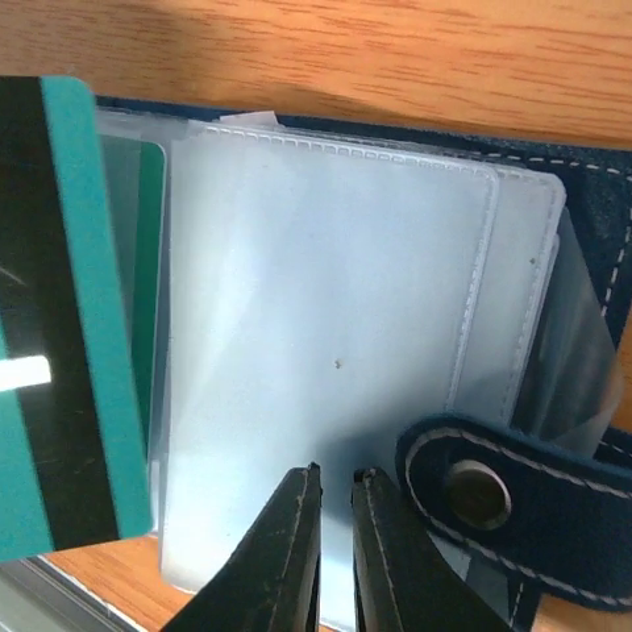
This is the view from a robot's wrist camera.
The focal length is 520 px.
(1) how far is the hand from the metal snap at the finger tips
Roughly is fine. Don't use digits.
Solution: Thirty-two millimetres.
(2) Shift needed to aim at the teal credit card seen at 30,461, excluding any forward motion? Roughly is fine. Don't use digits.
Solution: Fifty-four millimetres to the left, nine millimetres up.
